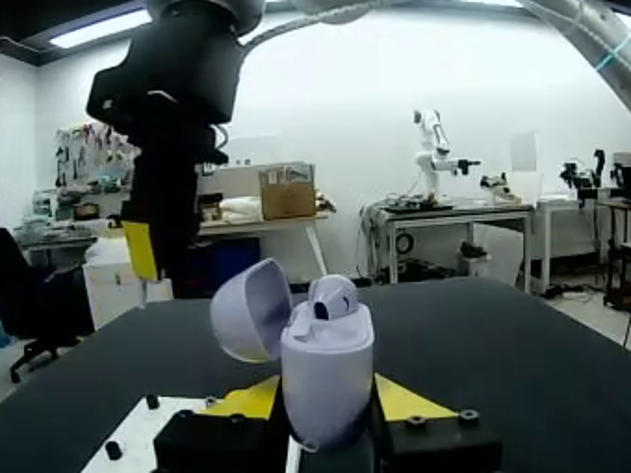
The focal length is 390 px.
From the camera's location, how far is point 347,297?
0.112 metres

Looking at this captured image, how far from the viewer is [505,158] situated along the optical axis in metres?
3.042

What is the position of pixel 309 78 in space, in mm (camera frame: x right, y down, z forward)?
(-62, -1297, 3046)

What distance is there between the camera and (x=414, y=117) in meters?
2.858

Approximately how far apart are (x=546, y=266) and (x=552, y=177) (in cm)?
89.8

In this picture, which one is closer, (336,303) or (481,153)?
(336,303)

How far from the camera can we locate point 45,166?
3155 mm

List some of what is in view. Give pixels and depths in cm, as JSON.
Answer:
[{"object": "lid", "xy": [247, 310], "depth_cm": 11.2}, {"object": "open case", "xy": [329, 362], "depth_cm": 9.5}]

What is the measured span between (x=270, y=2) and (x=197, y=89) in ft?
11.076

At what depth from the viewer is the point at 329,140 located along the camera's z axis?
3085 mm

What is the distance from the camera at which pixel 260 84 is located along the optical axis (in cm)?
305.9

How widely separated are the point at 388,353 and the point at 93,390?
1.101 ft

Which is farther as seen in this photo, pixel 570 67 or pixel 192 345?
pixel 570 67

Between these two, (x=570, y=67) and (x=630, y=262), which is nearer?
(x=630, y=262)

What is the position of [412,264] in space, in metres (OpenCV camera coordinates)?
(0.731, 0.211, 2.882)

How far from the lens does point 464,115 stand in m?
3.025

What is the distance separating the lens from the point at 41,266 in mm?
3107

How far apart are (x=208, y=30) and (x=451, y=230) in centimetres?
316.8
